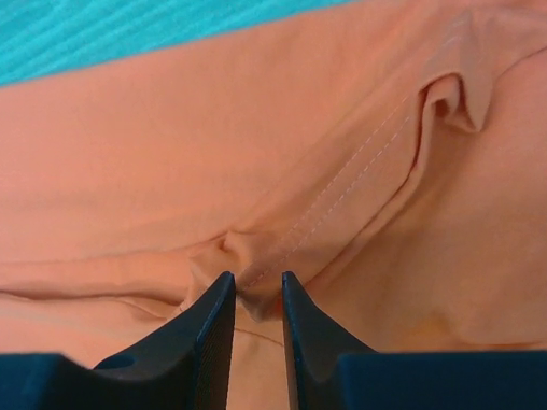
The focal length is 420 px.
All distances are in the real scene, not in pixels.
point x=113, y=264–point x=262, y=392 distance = 4.0 inches
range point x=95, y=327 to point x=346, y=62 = 7.3 inches
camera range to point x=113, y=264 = 8.7 inches
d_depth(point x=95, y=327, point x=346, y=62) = 2.6 inches
